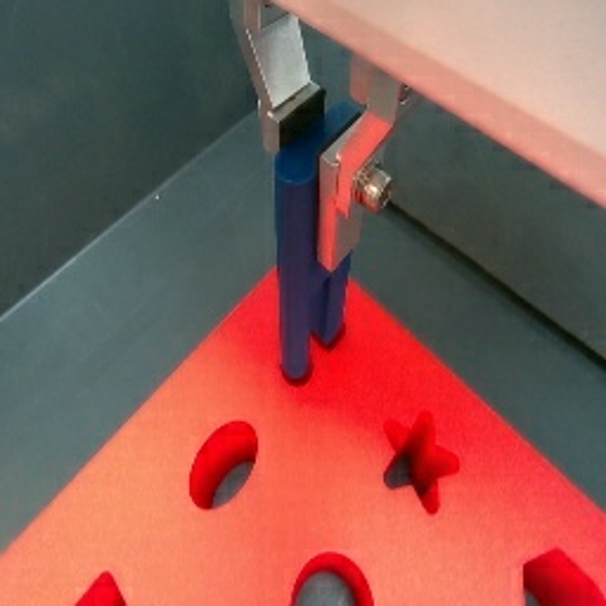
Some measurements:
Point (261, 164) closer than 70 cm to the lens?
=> yep
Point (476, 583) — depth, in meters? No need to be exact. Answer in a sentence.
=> Point (476, 583) appears at a camera distance of 0.15 m.
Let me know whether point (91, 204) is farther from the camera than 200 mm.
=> yep
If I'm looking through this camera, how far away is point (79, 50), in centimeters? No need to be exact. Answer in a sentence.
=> Looking through the camera, point (79, 50) is about 26 cm away.
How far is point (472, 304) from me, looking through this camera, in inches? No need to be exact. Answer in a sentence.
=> Point (472, 304) has a depth from the camera of 11 in.
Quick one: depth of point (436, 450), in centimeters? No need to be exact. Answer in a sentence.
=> The camera sees point (436, 450) at a depth of 18 cm.
